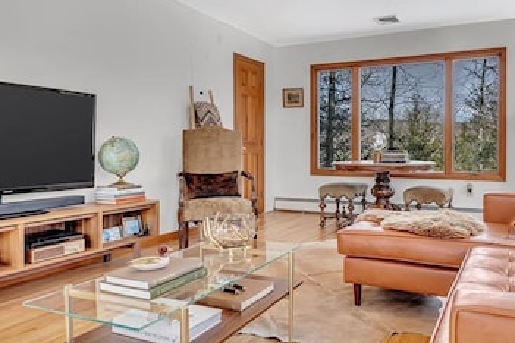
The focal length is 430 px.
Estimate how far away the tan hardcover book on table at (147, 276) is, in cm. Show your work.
Opposite edges: (102, 281), (202, 265)
Actual size ≈ 38.5 cm
Size in the image = √((202 - 102)² + (281 - 265)²) = 101 px
Depth = focal length · actual size / size in the image = 430 · 38.5 / 101 = 163.9 cm
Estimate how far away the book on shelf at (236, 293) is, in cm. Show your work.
Opposite edges: (197, 302), (274, 283)
Actual size ≈ 35.9 cm
Size in the image = √((274 - 197)² + (302 - 283)²) = 79 px
Depth = focal length · actual size / size in the image = 430 · 35.9 / 79 = 195.4 cm
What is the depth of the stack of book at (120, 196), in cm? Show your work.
Opposite edges: (94, 195), (146, 194)
Actual size ≈ 41.5 cm
Size in the image = √((146 - 94)² + (195 - 194)²) = 52 px
Depth = focal length · actual size / size in the image = 430 · 41.5 / 52 = 343.2 cm
